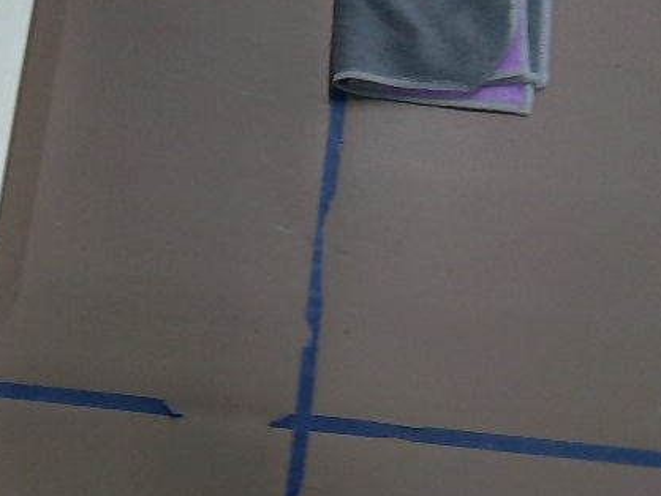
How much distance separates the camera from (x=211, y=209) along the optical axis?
46.1 centimetres

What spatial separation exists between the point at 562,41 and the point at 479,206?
0.398ft

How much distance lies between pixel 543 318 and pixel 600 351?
3.9cm

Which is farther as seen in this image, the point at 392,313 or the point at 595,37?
the point at 595,37

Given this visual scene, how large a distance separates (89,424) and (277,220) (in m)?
0.172

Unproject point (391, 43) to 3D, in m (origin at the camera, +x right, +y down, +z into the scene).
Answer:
(0.038, -0.129, 0.472)

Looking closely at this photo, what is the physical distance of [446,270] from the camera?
1.508 ft

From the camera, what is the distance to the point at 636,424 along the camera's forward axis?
44.7 cm

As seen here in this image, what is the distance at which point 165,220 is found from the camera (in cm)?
45.9

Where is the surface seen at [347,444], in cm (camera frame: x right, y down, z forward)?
(1.0, 11.9, 43.8)

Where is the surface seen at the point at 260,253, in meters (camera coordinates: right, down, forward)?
(-0.044, 0.004, 0.457)

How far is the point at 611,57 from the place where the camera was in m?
0.489

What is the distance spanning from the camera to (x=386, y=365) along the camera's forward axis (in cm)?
44.7

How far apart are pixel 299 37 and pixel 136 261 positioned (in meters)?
0.180

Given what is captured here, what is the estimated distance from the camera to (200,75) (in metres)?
0.477

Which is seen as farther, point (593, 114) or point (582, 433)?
point (593, 114)

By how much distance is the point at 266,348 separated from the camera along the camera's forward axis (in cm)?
44.6

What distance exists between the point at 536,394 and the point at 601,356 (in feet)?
0.150

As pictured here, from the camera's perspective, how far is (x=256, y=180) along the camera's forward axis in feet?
1.527
